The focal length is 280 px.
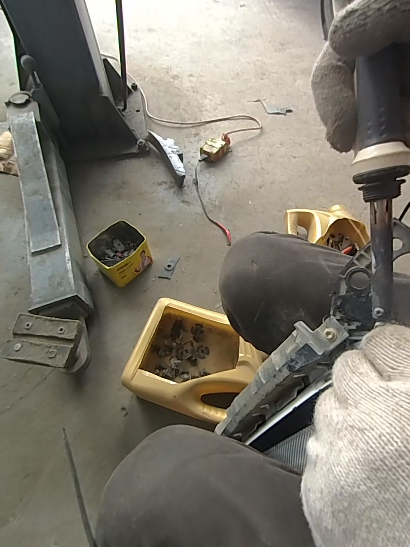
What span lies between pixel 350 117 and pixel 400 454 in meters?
0.174

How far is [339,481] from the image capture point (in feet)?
0.342

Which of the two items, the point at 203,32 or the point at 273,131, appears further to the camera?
the point at 203,32

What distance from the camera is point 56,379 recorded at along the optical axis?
0.641 m

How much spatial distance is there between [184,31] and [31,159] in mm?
1472

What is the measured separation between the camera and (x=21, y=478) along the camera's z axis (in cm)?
54.2

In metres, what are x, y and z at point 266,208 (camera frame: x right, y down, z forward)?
(0.194, -0.205, 0.900)

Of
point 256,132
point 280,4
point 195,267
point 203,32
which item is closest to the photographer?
point 195,267

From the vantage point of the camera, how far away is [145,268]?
0.783m

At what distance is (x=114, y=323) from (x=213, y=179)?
581 millimetres

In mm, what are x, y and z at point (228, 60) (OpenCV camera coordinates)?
(121, -1078, 1436)

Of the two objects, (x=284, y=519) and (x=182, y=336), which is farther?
(x=182, y=336)

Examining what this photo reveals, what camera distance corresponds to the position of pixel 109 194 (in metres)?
0.955

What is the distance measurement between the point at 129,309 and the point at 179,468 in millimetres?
546

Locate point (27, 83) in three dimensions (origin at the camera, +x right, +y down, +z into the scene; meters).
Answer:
(-0.559, -0.598, 0.890)

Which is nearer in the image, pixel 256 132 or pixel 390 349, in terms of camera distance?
pixel 390 349

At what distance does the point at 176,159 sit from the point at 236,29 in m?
1.293

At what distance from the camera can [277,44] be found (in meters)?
1.526

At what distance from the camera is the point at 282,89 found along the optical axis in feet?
4.235

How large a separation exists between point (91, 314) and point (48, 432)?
25.7cm

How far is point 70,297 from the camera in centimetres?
61.8

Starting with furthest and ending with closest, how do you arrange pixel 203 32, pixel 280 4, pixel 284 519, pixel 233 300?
pixel 280 4
pixel 203 32
pixel 233 300
pixel 284 519

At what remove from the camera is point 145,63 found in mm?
1465
